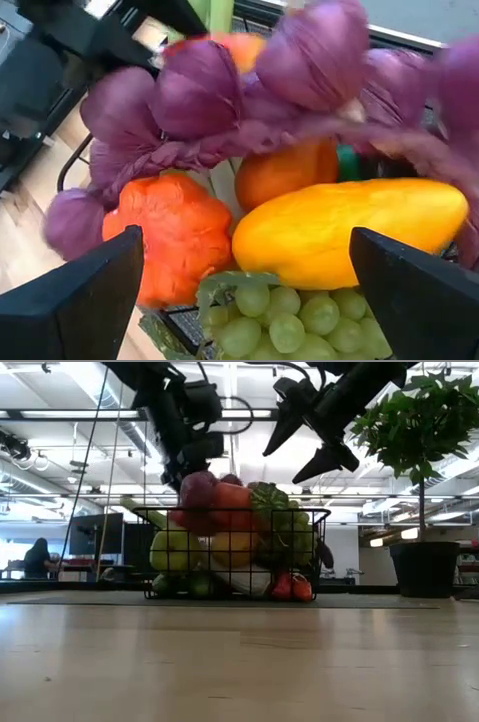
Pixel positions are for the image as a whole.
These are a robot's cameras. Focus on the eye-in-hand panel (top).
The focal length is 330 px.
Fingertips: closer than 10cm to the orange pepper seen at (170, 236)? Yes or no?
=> Yes.
